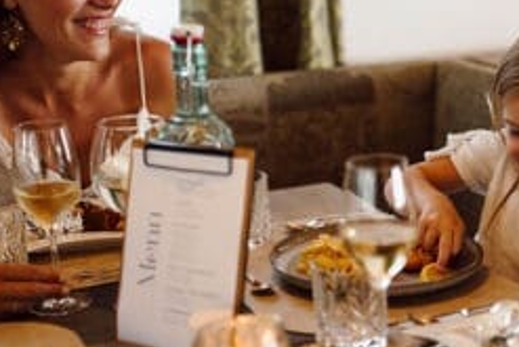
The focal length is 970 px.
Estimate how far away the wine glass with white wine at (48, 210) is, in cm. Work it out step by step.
Endpoints: (46, 121), (54, 313)
Real size ≈ 29.5 cm
Size in pixels = √((54 − 46)² + (313 − 121)²) = 192 px
Depth = focal length × real size ÷ size in pixels = 970 × 29.5 ÷ 192 = 149.0 cm
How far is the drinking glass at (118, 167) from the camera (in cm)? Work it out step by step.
Endpoints: (152, 114), (113, 210)
Real size ≈ 16.7 cm
Size in pixels = √((152 − 113)² + (210 − 114)²) = 104 px
Depth = focal length × real size ÷ size in pixels = 970 × 16.7 ÷ 104 = 155.8 cm
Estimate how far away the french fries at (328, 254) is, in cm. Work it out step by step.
Endpoints: (297, 268), (358, 266)
Real size ≈ 9.5 cm
Size in pixels = √((358 − 297)² + (268 − 266)²) = 61 px
Depth = focal length × real size ÷ size in pixels = 970 × 9.5 ÷ 61 = 151.1 cm
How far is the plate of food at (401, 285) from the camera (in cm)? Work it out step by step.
Endpoints: (270, 256), (485, 269)
Real size ≈ 34.4 cm
Size in pixels = √((485 − 270)² + (269 − 256)²) = 215 px
Depth = focal length × real size ÷ size in pixels = 970 × 34.4 ÷ 215 = 155.2 cm
